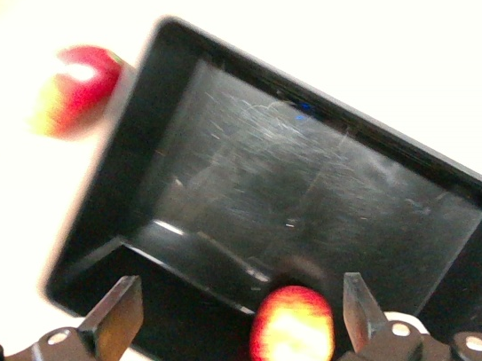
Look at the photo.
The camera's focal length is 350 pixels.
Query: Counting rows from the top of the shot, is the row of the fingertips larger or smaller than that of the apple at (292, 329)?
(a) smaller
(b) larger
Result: (a) smaller
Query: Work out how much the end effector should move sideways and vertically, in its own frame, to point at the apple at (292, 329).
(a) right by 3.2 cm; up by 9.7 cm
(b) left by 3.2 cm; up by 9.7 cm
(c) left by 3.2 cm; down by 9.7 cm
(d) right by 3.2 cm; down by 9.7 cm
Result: (d) right by 3.2 cm; down by 9.7 cm
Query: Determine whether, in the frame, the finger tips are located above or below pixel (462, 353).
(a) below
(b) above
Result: (b) above
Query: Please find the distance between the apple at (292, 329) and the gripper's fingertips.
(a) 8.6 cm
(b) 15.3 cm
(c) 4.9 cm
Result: (b) 15.3 cm
